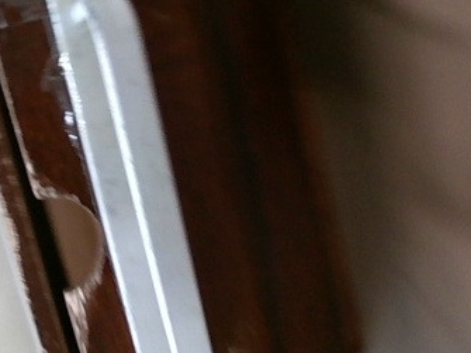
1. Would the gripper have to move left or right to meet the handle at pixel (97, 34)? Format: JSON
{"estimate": "left"}
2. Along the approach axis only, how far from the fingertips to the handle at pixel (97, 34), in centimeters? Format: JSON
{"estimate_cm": 3.7}
